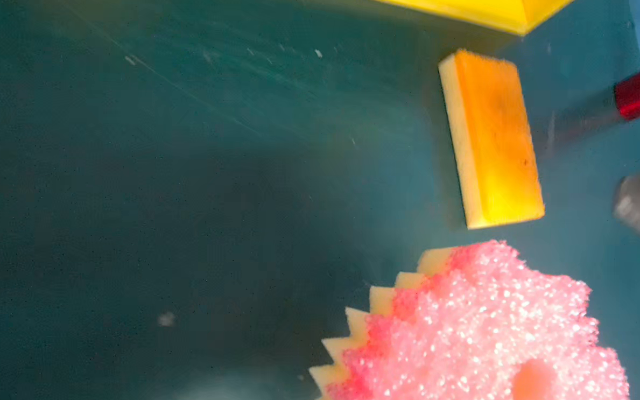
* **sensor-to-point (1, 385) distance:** 13.3 cm
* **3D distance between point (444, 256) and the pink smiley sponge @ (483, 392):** 3.8 cm
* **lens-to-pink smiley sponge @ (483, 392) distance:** 8.6 cm
